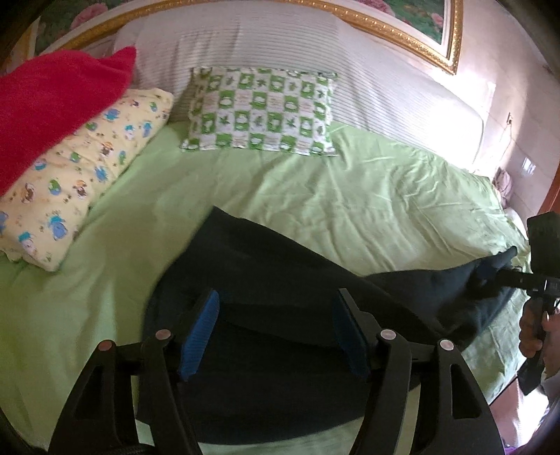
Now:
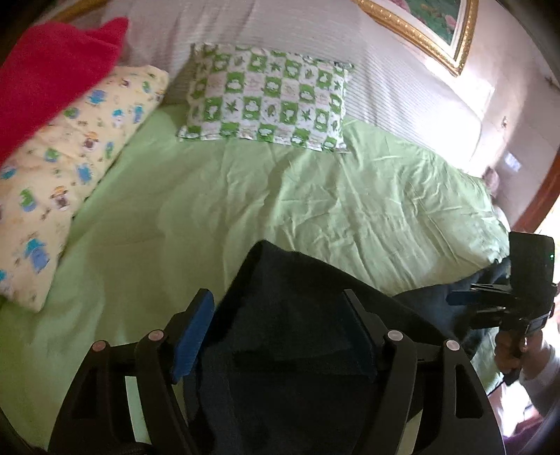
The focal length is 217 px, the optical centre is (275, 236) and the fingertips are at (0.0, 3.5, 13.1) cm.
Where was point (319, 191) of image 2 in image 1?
[298, 187]
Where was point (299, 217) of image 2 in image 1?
[274, 208]
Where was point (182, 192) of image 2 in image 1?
[178, 189]
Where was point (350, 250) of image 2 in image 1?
[321, 235]
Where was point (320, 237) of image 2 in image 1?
[291, 224]
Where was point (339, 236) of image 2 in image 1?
[312, 223]
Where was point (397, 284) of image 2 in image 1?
[371, 268]
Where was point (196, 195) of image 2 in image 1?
[188, 191]
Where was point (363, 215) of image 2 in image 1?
[341, 207]
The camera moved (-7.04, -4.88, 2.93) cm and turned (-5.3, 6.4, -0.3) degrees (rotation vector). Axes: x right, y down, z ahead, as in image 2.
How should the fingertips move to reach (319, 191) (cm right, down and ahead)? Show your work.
Match in image 1: (298, 187)
Lens distortion: small
Corrected for the turn = (298, 187) rotated by (5.3, -6.4, 0.3) degrees = (274, 166)
Disparity in x = 274 - 319 = -45 px
Pixels from centre = 274 - 275 = -1 px
Depth = (focal length * move right - pixels from centre * move ahead) / disparity = (217 * (-7.04) - (-1) * 2.93) / (-45) = (-1527.68 - (-2.93)) / (-45) = -1524.75 / (-45) = 33.9 cm
Right of the camera ~ 7.0 cm
Down from the camera ~ -7.4 cm
From the fingertips = (right, down, depth) - fingertips = (7.0, -7.4, 33.9) - (0.0, 3.5, 13.1) = (7.0, -10.9, 20.8) cm
Between the fingers? no
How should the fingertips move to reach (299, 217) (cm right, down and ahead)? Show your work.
Match in image 1: (274, 208)
Lens distortion: small
Corrected for the turn = (274, 208) rotated by (5.3, -6.4, 0.3) degrees = (250, 187)
Disparity in x = 250 - 299 = -49 px
Pixels from centre = 250 - 275 = -25 px
Depth = (focal length * move right - pixels from centre * move ahead) / disparity = (217 * (-7.04) - (-25) * 2.93) / (-49) = (-1527.68 - (-73.25)) / (-49) = -1454.43 / (-49) = 29.7 cm
Right of the camera = (x - centre x) * depth / focal length = (299 - 275) * 29.7 / 217 = 3.3 cm
Down from the camera = (y - centre y) * depth / focal length = (217 - 236) * 29.7 / 217 = -2.6 cm
From the fingertips = (right, down, depth) - fingertips = (3.3, -2.6, 29.7) - (0.0, 3.5, 13.1) = (3.3, -6.1, 16.6) cm
Between the fingers? no
